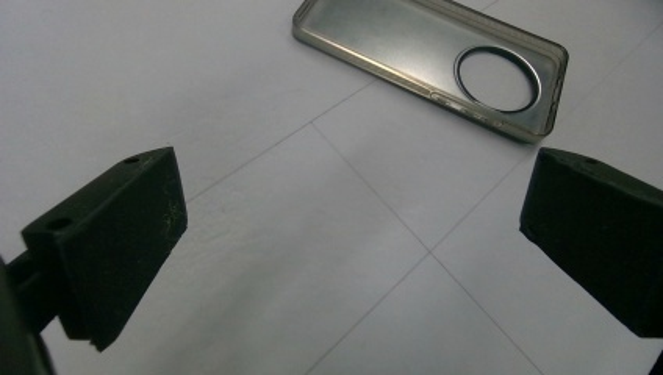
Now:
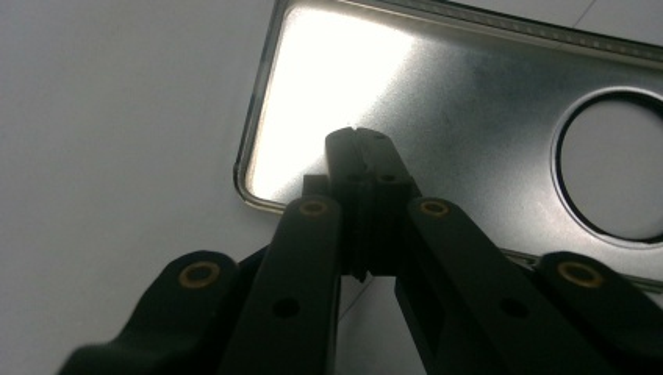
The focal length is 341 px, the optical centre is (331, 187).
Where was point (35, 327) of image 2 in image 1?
[164, 78]
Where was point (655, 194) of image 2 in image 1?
[513, 97]
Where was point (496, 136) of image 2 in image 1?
[427, 53]
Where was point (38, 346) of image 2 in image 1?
[163, 87]
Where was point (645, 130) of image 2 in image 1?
[509, 68]
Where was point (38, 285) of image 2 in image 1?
[171, 61]
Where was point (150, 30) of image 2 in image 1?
out of view
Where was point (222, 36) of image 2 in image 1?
out of view
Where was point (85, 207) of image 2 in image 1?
[204, 35]
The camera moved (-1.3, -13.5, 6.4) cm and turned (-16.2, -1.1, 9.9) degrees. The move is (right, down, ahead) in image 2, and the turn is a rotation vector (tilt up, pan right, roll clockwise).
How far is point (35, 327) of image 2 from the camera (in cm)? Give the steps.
Same point in image 1: (164, 78)
Lens distortion: small
Without the rotation = (164, 78) rotated by (16.2, 1.1, -9.9) degrees = (124, -4)
Disparity in y = -4 - 327 = -331 px
Pixels from centre = -4 - 187 = -191 px
Depth = (focal length * move down - pixels from centre * move ahead) / disparity = (341 * (-13.5) - (-191) * 6.4) / (-331) = (-4603.5 - (-1222.4)) / (-331) = -3381.1 / (-331) = 10.2 cm
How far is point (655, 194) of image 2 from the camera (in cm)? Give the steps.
Same point in image 1: (513, 97)
Lens distortion: small
Without the rotation = (513, 97) rotated by (16.2, 1.1, -9.9) degrees = (518, -57)
Disparity in y = -57 - 194 = -251 px
Pixels from centre = -57 - 187 = -244 px
Depth = (focal length * move down - pixels from centre * move ahead) / disparity = (341 * (-13.5) - (-244) * 6.4) / (-251) = (-4603.5 - (-1561.6)) / (-251) = -3041.9 / (-251) = 12.1 cm
